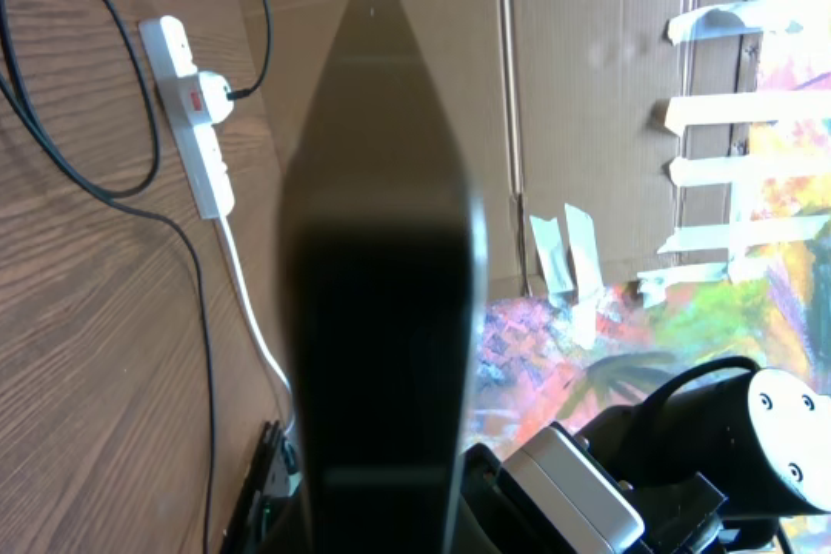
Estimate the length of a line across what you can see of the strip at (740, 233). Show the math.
Actual span ≈ 31.5 cm
Opposite edges: (666, 241), (822, 226)
Span in the image = √((822 − 666)² + (241 − 226)²) = 157 px
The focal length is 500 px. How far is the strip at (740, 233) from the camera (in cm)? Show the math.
Depth = focal length × actual span / span in the image = 500 × 31.5 / 157 = 100.3 cm
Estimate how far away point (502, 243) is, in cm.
99.9
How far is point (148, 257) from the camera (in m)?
0.440
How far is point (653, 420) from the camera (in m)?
0.239
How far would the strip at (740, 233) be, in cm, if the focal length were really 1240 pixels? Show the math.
Depth = focal length × actual span / span in the image = 1240 × 31.5 / 157 = 248.8 cm
